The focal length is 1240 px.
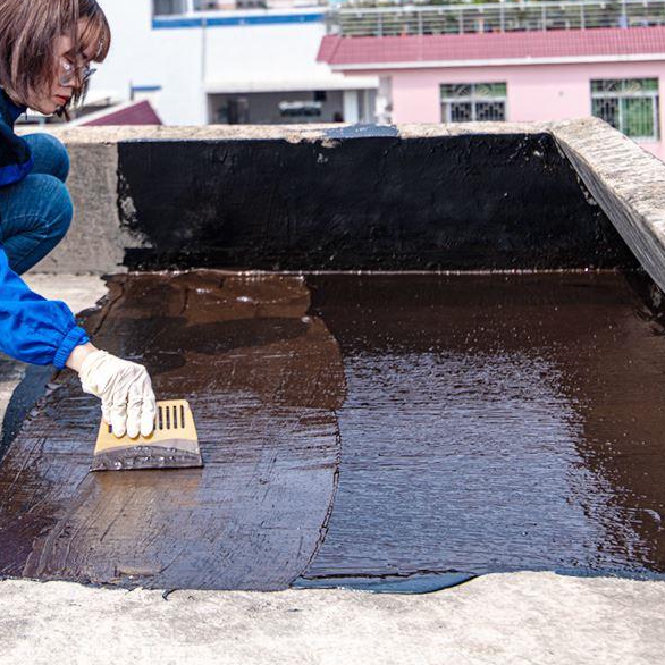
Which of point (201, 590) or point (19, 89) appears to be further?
point (19, 89)

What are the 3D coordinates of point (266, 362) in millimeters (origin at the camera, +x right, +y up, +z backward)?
(-168, -76, -3140)

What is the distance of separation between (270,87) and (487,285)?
4219cm

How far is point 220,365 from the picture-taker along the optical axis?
3128mm

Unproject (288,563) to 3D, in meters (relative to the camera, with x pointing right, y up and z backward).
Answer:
(-0.07, -0.36, -1.97)

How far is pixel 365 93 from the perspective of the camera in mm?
47479

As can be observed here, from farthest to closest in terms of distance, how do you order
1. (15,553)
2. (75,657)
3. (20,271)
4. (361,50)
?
(361,50), (20,271), (15,553), (75,657)

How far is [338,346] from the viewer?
328 centimetres

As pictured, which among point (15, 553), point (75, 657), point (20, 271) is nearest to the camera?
point (75, 657)

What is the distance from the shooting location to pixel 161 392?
9.67 ft

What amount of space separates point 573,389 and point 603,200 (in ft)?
3.26

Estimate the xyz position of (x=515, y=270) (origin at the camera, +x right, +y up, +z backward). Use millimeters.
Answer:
(599, 203, -4077)

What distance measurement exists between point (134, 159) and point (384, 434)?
72.6 inches

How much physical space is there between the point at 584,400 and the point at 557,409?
0.31 feet

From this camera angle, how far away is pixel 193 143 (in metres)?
4.04

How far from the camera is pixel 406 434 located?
260cm

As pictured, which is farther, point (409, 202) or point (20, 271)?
point (409, 202)

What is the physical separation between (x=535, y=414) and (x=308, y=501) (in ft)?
2.22

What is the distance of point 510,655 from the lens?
163 centimetres

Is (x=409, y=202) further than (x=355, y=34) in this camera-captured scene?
No

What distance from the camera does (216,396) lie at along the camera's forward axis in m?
2.90

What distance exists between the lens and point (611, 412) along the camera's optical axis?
270 cm

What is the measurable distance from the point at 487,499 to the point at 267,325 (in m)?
1.38
